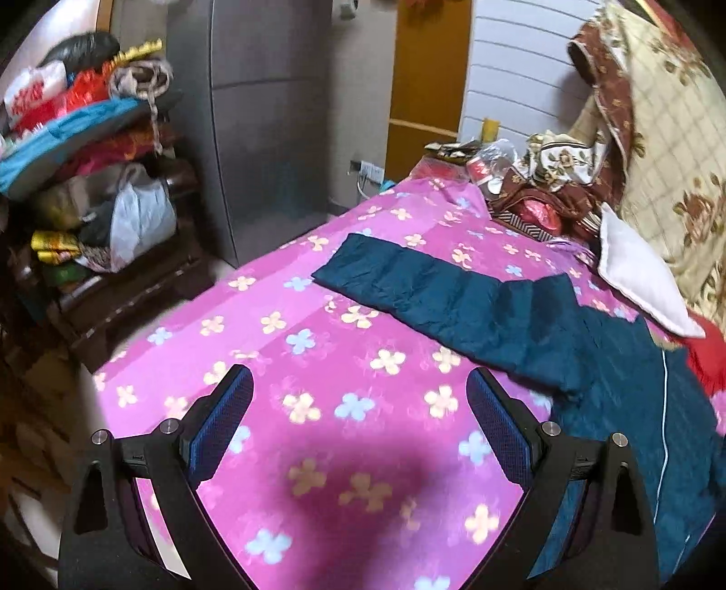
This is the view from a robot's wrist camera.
I need the actual distance from the pink flowered bedspread located at (x=318, y=363) to the point at (x=297, y=331), not the on-screen one. -> My estimate is 0.062 metres.
Compared with the point at (x=148, y=410), is the point at (x=183, y=332) closer to the camera? -> No
how far away is the pink flowered bedspread located at (x=318, y=363) from the camera in this shot -> It's roughly 0.339 metres from the lens.
Tell me: the point at (x=297, y=331) or the point at (x=288, y=79), which is nearer the camera? -> It looks like the point at (x=297, y=331) is nearer.
Give me the depth of the point at (x=308, y=307). -> I'd estimate 0.409 metres.
